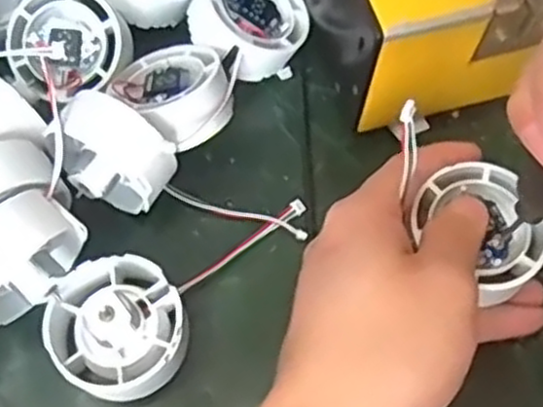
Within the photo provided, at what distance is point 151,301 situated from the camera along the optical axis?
0.302 metres

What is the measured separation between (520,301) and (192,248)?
0.139 m

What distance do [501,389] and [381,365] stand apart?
0.098 meters

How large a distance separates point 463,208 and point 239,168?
10.8cm

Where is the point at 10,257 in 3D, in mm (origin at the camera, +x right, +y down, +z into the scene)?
(-103, 21, 290)

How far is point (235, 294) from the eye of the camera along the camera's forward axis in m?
0.321

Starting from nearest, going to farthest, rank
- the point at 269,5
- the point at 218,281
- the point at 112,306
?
the point at 112,306 < the point at 218,281 < the point at 269,5

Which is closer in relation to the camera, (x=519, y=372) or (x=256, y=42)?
(x=519, y=372)

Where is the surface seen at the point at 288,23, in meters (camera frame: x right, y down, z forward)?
(0.008, -0.086, 0.358)

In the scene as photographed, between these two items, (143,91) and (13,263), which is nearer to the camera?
(13,263)

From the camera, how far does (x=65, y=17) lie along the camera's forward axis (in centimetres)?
34.1

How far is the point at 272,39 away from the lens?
34.7cm

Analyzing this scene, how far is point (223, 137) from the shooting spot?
35.4cm

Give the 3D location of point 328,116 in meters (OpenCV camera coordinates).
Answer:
(0.027, -0.042, 0.360)

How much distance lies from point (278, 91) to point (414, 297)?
0.524 ft

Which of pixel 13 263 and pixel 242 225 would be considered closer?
pixel 13 263

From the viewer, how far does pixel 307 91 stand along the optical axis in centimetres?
36.5

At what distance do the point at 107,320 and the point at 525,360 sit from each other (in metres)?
0.170

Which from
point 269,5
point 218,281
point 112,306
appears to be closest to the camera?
point 112,306

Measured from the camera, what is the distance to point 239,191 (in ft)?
1.121

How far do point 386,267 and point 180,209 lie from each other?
12.5 cm

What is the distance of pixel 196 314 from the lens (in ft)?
1.029

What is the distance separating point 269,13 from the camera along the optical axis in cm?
35.4
